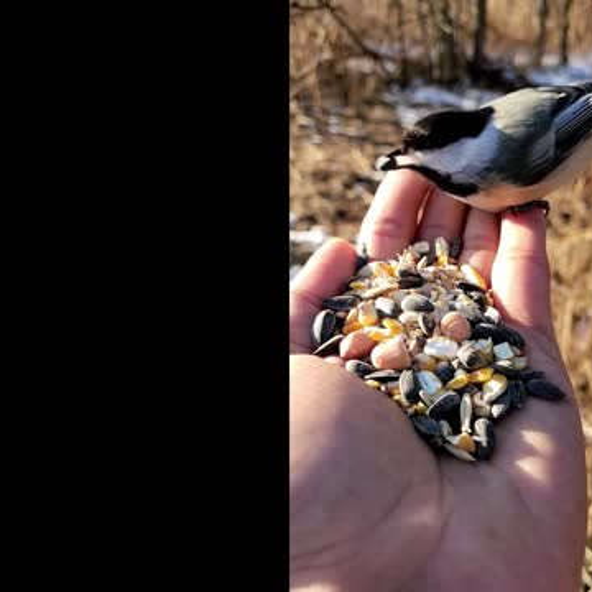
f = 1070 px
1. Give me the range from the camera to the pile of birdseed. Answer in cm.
about 32.1 centimetres
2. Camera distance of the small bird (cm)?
about 38.3 centimetres
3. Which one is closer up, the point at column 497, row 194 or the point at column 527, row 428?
the point at column 527, row 428
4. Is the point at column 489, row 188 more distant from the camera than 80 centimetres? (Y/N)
N
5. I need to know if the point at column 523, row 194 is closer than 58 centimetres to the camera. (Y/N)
Y
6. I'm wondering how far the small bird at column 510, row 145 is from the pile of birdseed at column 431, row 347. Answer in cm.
about 9.7 centimetres
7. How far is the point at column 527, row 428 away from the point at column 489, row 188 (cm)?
about 10.3 centimetres
